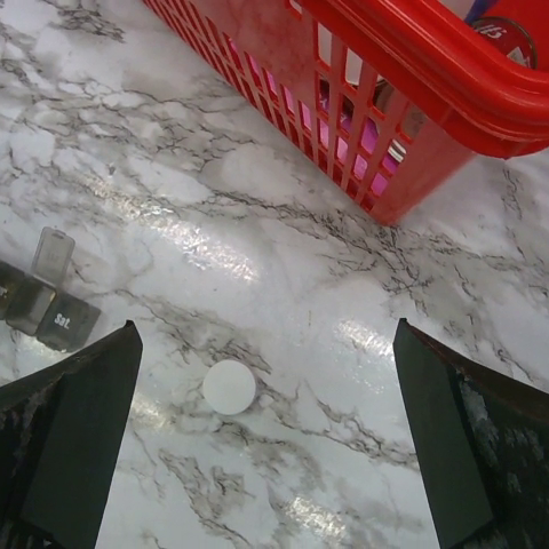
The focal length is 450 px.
What's the minimum gripper opening that fits around the round white cap at (229, 383)?
[1] 6.9 centimetres
[2] 3.8 centimetres
2
distance from camera to the round white cap at (229, 383)?
[1] 20.8 centimetres
[2] 32.1 centimetres
2
